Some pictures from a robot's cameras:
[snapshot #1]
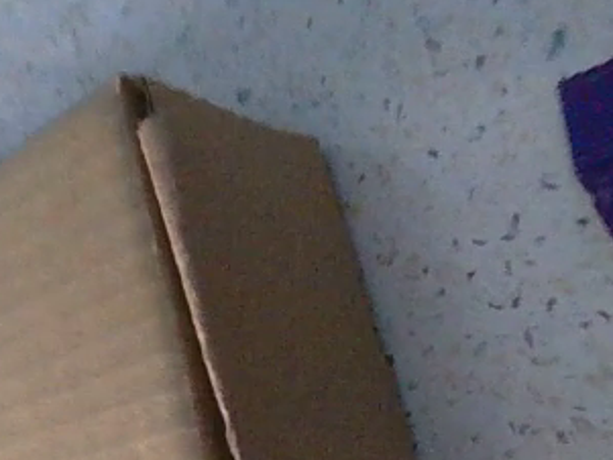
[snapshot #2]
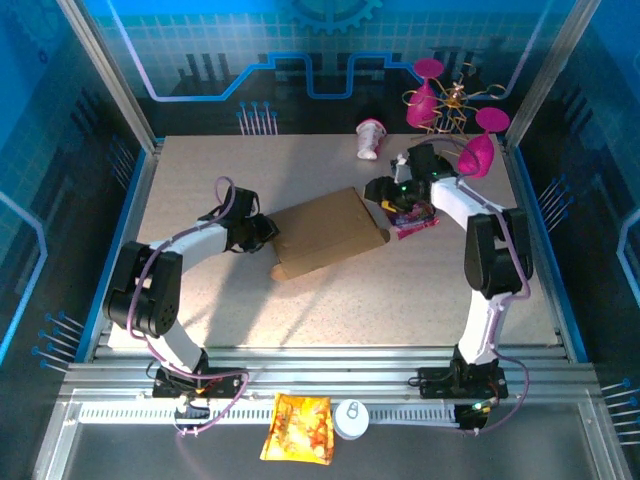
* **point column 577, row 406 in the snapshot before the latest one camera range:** 15.4 centimeters.
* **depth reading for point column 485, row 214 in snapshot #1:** 16.5 centimeters.
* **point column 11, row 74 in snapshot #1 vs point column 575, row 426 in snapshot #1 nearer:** Point column 575, row 426 in snapshot #1.
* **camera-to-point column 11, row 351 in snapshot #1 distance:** 15.6 centimeters.
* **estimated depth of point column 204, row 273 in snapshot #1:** 13.6 centimeters.
